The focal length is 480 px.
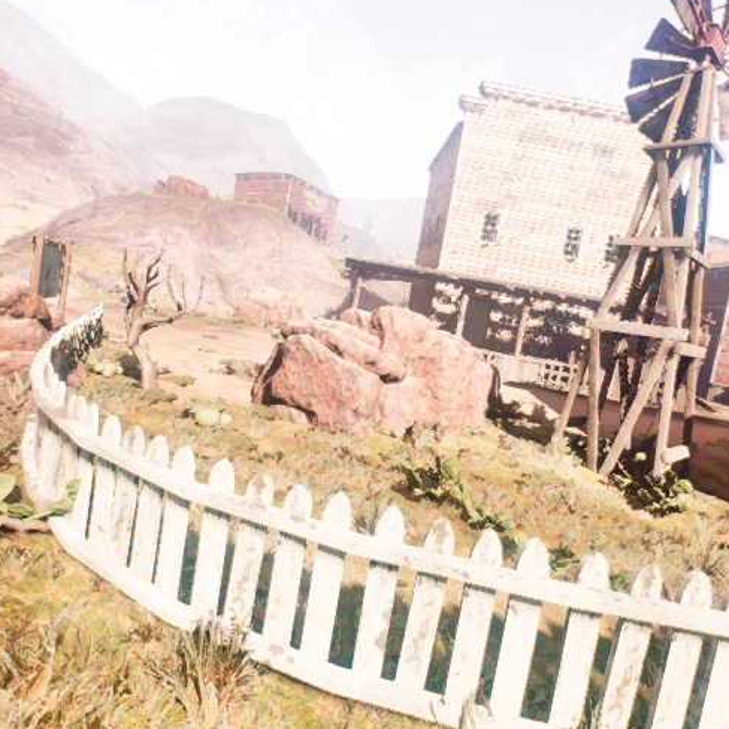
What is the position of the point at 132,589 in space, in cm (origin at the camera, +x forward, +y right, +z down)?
(290, -139, 134)

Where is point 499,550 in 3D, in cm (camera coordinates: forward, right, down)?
(241, 66, 90)

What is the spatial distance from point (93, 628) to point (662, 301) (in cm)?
3491

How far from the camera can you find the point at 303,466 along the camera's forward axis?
576 centimetres

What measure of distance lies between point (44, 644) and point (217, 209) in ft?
119

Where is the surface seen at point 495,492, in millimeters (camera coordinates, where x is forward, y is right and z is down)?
(5784, 1539, 1495)

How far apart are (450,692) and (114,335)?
13.0 metres

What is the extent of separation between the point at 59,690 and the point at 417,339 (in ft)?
23.4

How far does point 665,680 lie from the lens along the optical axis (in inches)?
95.4

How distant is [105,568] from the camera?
9.94ft

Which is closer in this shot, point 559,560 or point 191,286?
point 559,560

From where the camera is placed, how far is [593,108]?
21.6 m

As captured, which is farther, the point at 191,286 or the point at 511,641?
the point at 191,286

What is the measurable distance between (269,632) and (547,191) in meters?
23.6

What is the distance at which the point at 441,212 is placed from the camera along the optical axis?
23.6 meters

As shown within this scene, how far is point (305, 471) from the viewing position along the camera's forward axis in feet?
18.6

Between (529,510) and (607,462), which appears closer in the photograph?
(529,510)

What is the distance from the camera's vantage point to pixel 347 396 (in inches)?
290

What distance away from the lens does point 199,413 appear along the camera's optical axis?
6.55m

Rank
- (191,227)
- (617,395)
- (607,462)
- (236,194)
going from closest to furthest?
1. (607,462)
2. (617,395)
3. (191,227)
4. (236,194)

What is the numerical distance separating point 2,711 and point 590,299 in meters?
19.8

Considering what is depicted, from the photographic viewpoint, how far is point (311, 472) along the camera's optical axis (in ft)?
18.5

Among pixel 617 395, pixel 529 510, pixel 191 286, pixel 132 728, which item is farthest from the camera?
pixel 191 286
